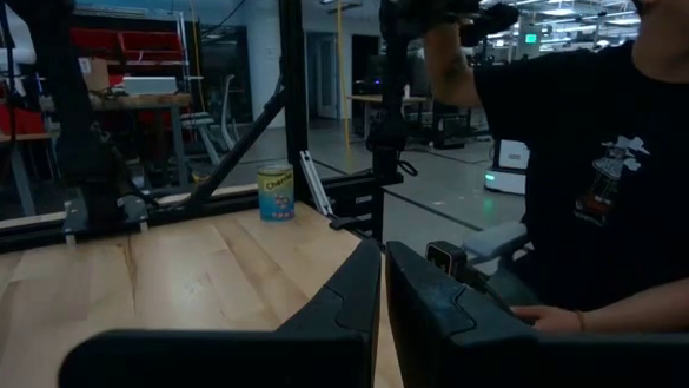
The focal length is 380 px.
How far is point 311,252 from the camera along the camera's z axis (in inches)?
22.88

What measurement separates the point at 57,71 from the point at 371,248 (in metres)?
0.657

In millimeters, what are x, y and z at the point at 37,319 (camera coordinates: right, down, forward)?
(-345, 140, 432)

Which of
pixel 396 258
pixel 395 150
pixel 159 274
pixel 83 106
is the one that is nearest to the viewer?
pixel 396 258

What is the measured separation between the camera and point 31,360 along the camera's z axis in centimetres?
36.6

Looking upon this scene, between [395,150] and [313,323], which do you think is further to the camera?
[395,150]

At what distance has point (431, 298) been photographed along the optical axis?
0.071 m

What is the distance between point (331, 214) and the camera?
2.400ft

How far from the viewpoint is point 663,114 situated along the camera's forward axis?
0.471 m

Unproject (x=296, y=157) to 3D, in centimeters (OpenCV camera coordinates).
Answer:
(-9.8, -7.4, 78.2)

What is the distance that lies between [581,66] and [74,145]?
30.47 inches

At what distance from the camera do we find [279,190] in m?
0.694

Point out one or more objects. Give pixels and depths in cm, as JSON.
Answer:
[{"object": "dark shirt", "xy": [611, 157], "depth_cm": 50.9}]

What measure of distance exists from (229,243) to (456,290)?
23.16 inches

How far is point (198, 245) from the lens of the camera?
612 millimetres

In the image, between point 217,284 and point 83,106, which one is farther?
point 83,106

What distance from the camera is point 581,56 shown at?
55.7 cm

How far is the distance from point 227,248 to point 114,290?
0.531ft
